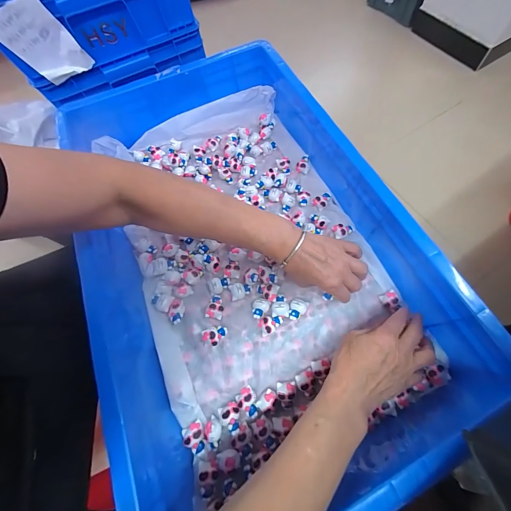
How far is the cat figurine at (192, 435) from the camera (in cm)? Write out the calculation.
Endpoints: (191, 422), (195, 454)
True span: about 4.1 cm
Span in pixels = sqrt((195 - 191)^2 + (454 - 422)^2) = 32 px
Focal length: about 270 px
Distance from the camera = focal length * true span / span in pixels = 270 * 4.1 / 32 = 34.6 cm
